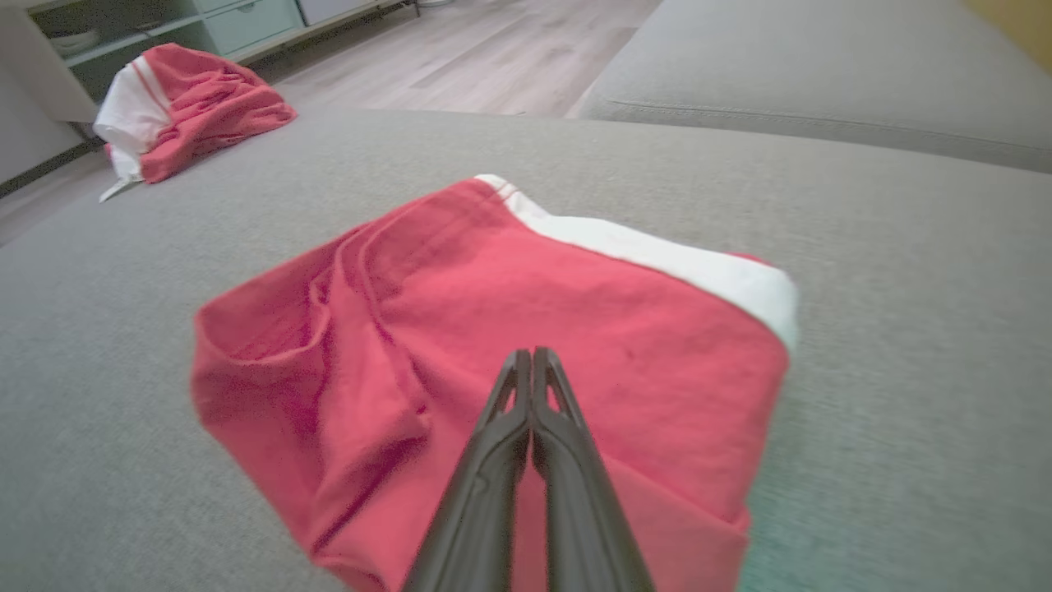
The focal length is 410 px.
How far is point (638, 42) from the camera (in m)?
0.596
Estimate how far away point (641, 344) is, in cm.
13.2
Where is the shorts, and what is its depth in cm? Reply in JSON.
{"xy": [426, 321], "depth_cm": 14.1}
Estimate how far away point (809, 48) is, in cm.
46.9
